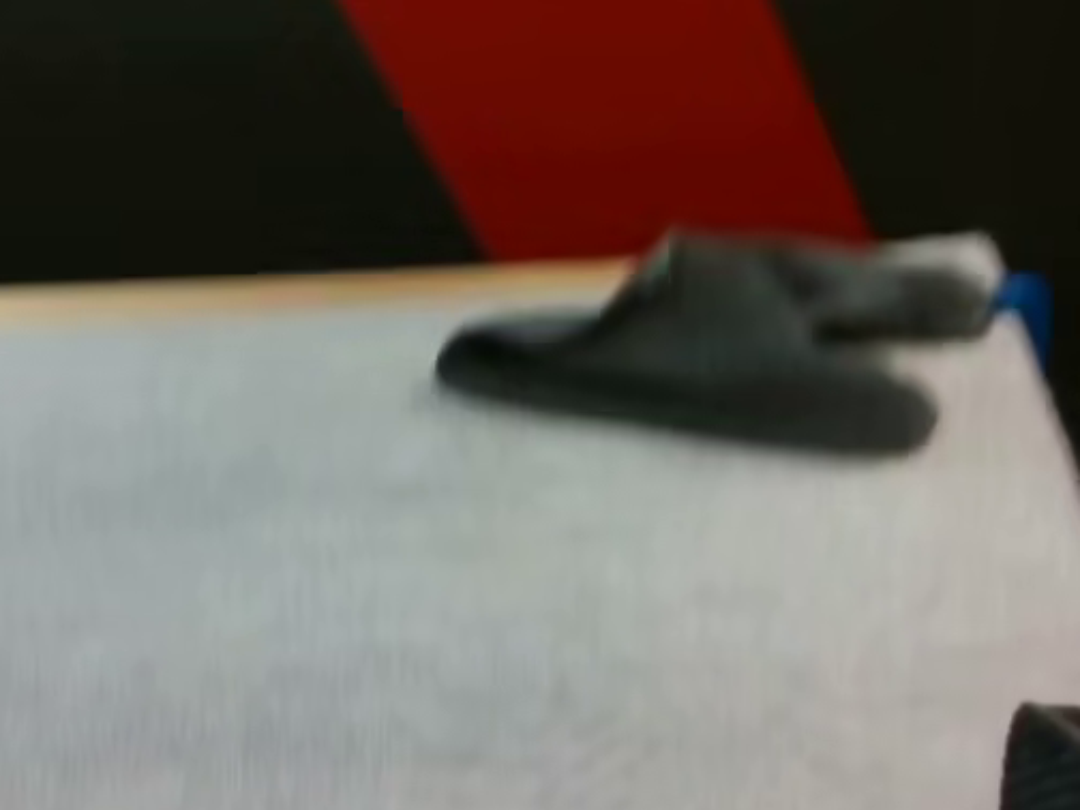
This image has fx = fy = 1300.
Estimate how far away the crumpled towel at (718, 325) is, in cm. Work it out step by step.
True span ≈ 9.5 cm
Endpoints: (706, 436), (729, 236)
Apparent span = √((729 − 706)² + (436 − 236)²) = 201 px
Depth = focal length × true span / apparent span = 1300 × 9.5 / 201 = 61.4 cm
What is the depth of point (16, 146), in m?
1.15
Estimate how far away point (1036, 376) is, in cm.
61.2
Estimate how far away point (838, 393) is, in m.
0.58
